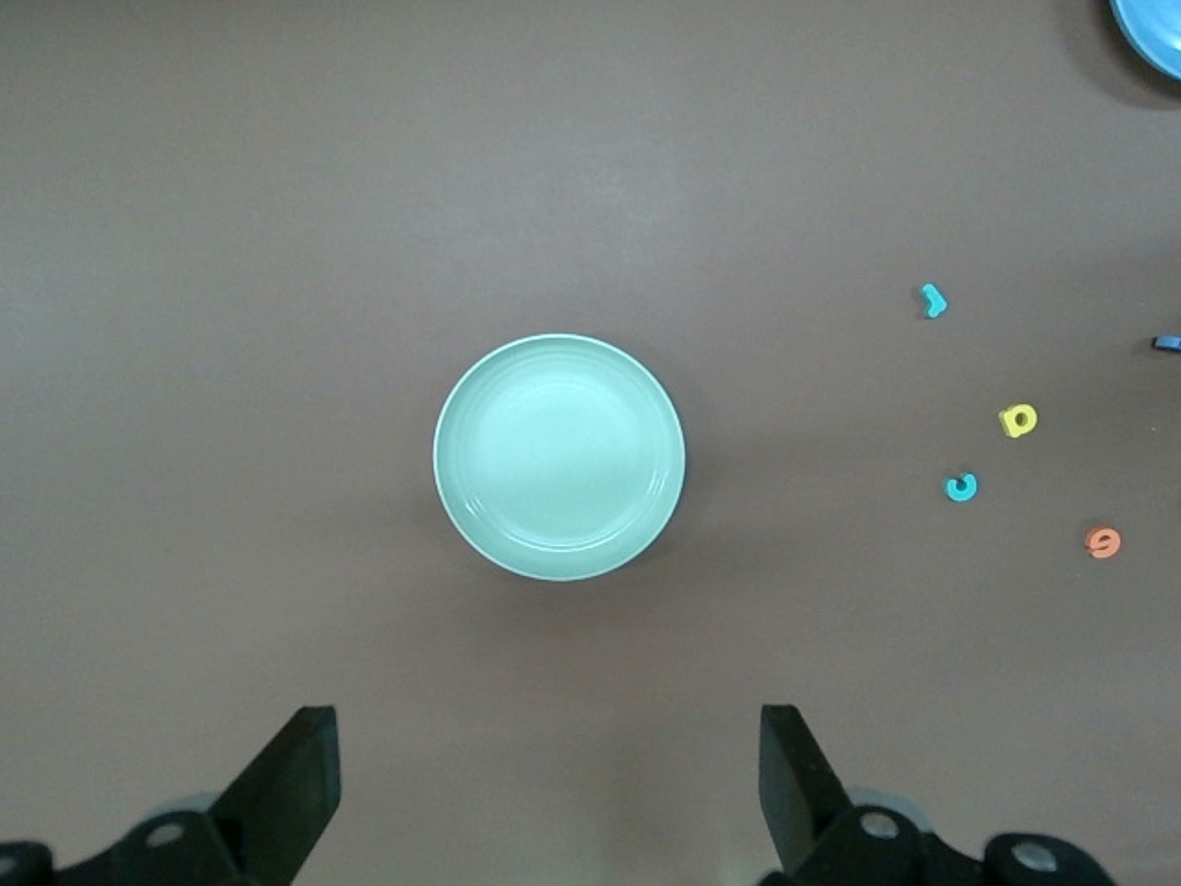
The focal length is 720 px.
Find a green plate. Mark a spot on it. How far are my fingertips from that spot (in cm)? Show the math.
Where the fingertips would meet: pixel (551, 721), depth ≈ 16.4 cm
Green plate: pixel (560, 458), depth ≈ 58.2 cm
Forward = object depth − fingertip depth = 58.2 − 16.4 = 41.8 cm
Right of the fingertips ≈ -1.9 cm
Down from the fingertips ≈ -5.6 cm
Distance = √(forward² + right² + down²) = √(41.8² + (-1.9)² + (-5.6)²) = 42.2 cm
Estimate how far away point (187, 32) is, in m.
0.528
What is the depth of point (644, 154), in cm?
54.6
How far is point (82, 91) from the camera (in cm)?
53.5
